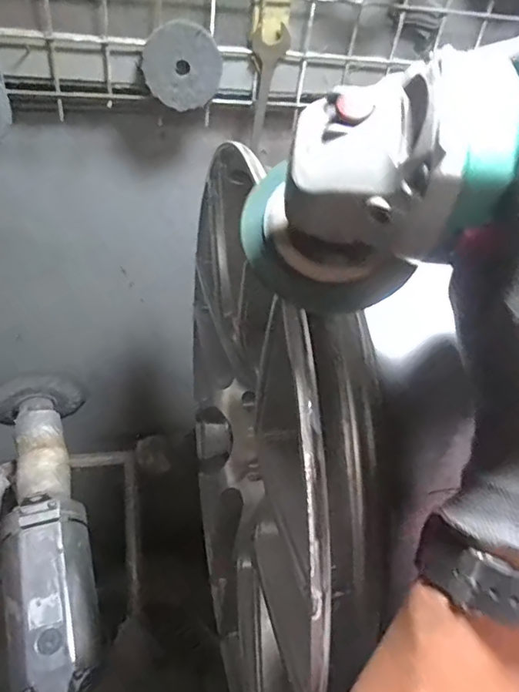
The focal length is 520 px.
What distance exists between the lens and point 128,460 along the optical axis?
70.6 cm

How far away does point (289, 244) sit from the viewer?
0.268 meters

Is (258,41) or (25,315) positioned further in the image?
(25,315)

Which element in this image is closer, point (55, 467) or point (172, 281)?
point (55, 467)

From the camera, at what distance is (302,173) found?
8.45 inches

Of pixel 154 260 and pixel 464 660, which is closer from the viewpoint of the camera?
pixel 464 660

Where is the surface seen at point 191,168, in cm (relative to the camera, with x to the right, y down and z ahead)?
(-9.1, -23.8, 69.6)

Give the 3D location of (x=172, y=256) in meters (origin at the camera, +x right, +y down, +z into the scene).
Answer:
(-0.128, -0.132, 0.765)

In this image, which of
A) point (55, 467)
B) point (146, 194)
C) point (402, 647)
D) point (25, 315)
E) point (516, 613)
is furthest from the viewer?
point (25, 315)

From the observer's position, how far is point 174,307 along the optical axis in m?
0.804

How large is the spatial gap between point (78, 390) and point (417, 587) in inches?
24.11

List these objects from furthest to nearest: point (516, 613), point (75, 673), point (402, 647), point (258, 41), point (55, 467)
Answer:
point (55, 467) → point (258, 41) → point (75, 673) → point (402, 647) → point (516, 613)

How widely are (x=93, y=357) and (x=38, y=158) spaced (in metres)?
0.333

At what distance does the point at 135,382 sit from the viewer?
2.989ft

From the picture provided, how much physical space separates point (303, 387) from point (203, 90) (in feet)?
1.431

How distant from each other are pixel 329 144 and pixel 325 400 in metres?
0.123

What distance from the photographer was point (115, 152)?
0.665m

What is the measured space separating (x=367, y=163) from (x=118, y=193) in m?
0.563

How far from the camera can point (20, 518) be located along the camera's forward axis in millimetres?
557

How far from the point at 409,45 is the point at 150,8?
0.968 ft

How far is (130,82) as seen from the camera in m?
0.550

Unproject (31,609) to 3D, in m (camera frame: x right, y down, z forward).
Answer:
(-0.224, 0.259, 0.508)

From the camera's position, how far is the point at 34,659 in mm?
485
